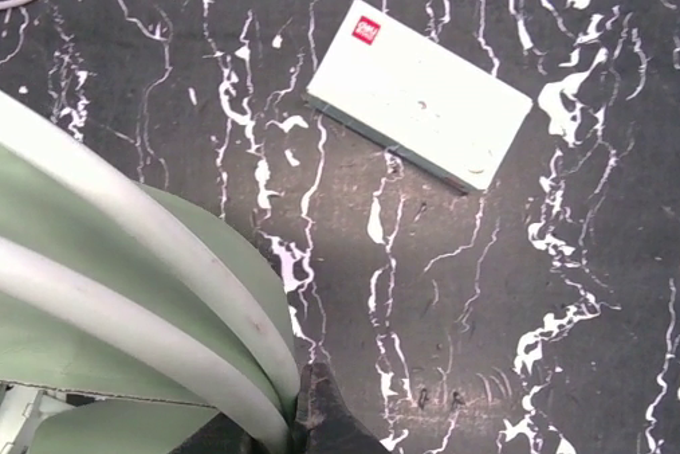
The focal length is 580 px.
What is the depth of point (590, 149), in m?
0.351
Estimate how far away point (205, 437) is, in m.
0.094
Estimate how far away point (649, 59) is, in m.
0.343
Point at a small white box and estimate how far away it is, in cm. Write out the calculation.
Pixel: (396, 86)
Edges: (328, 49), (507, 148)
Apparent size = sqrt((507 - 328)^2 + (148 - 49)^2) = 205 px
True size ≈ 11.1 cm
Distance = focal length * true size / apparent size = 580 * 11.1 / 205 = 31.4 cm
